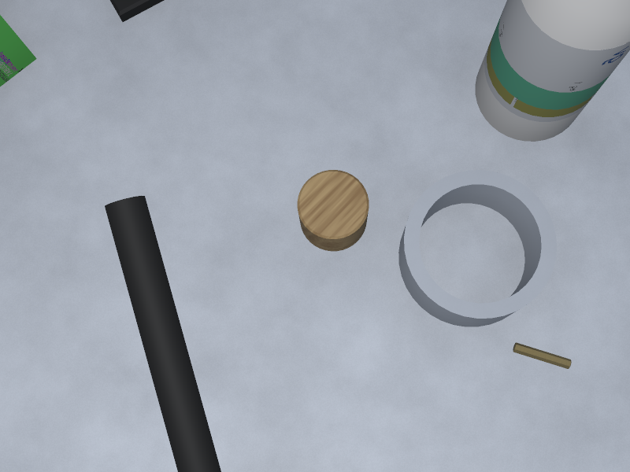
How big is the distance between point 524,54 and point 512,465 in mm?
259

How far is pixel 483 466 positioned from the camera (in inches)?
21.59

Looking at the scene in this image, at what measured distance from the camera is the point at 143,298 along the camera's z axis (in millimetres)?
440

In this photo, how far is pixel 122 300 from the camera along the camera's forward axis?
578mm

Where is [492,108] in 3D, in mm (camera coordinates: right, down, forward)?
(120, -86, 575)

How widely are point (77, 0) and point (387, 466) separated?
1.310ft

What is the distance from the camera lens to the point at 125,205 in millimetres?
441

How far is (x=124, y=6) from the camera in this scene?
1.997 ft

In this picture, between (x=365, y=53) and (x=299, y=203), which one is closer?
(x=299, y=203)

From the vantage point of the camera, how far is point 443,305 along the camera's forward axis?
523 mm

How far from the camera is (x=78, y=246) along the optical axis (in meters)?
0.59

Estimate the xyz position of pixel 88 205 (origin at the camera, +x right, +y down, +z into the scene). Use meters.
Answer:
(-0.158, -0.021, 0.592)

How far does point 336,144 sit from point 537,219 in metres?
0.15

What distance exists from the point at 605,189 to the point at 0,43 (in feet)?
1.39

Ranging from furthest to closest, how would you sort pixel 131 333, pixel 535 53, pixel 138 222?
pixel 131 333 → pixel 535 53 → pixel 138 222

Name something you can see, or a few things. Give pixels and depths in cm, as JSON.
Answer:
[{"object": "cylinder", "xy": [333, 210], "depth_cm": 54.3}]

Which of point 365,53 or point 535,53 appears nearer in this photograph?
point 535,53

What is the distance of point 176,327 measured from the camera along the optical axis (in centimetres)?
44.5
